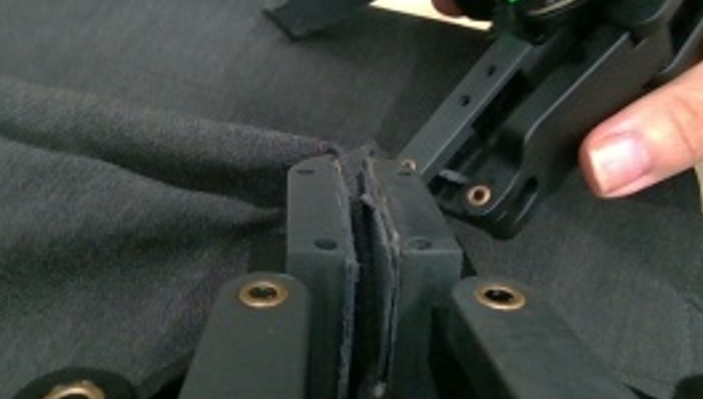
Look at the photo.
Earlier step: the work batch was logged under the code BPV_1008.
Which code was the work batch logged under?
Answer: BPV_1008
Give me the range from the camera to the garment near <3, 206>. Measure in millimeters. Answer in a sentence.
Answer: The camera is 167 millimetres from the garment near <3, 206>.
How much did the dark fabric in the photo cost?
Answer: Can't tell from the photo
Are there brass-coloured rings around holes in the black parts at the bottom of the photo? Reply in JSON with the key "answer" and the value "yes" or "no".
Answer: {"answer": "yes"}
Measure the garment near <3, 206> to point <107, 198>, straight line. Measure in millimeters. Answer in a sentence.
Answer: The distance is about 30 millimetres.
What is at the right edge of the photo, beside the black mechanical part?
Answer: A human finger
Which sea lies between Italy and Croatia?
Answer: The Adriatic Sea lies between Italy and Croatia.
